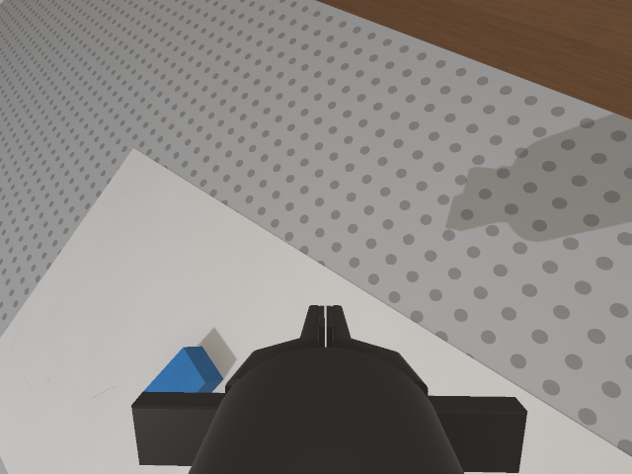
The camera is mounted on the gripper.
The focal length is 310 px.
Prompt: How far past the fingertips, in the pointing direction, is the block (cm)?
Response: 9.8 cm

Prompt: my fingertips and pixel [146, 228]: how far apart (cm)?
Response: 29.9 cm

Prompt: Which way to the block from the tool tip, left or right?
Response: left

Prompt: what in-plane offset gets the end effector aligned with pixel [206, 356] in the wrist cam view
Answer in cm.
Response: left 10.5 cm; down 9.3 cm

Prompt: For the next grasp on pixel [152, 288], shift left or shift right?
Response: left

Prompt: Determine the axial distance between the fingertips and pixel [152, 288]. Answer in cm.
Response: 17.7 cm

